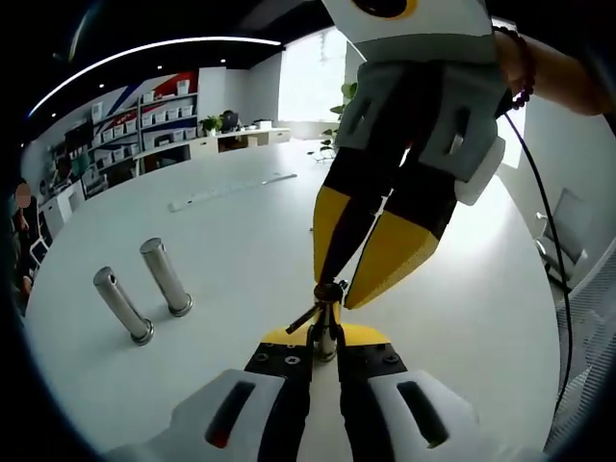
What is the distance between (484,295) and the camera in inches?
6.41

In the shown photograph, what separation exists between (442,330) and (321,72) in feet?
12.389

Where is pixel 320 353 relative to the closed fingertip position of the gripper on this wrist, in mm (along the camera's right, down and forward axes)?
(-4, 20, 2)

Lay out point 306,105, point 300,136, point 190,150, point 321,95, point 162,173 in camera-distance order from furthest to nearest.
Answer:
1. point 300,136
2. point 306,105
3. point 321,95
4. point 190,150
5. point 162,173

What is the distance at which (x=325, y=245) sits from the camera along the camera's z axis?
9.4cm

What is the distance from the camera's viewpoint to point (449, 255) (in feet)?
0.738

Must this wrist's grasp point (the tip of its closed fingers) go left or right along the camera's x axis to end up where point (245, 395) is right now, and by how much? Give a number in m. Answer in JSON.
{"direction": "left", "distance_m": 0.028}

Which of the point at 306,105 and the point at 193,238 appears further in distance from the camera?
the point at 306,105

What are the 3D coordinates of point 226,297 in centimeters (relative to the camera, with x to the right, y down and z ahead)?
(-8.2, 5.5, 15.7)

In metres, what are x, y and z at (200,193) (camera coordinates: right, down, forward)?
(-0.250, -0.084, 0.364)

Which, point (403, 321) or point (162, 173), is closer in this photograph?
point (403, 321)

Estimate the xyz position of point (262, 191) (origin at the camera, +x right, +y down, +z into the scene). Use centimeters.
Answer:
(-11.4, -8.4, 37.7)

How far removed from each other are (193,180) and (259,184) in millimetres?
213

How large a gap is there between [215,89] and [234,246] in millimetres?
5470

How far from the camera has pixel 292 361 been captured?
0.068 m

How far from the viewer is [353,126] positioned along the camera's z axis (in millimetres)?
92

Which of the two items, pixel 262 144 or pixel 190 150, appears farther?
pixel 262 144

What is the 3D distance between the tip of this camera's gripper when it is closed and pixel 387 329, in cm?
5.5

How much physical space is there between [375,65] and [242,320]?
195mm

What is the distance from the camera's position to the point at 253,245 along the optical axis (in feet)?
0.737

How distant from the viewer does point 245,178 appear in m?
0.449

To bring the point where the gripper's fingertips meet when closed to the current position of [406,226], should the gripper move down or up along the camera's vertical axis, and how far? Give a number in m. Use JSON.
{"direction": "up", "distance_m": 0.061}

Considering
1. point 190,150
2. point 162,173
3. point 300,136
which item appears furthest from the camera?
point 300,136

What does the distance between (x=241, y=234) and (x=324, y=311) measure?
18.6cm

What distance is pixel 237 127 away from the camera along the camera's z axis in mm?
3028

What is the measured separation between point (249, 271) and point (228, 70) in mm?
5791

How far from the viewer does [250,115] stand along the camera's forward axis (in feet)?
14.246
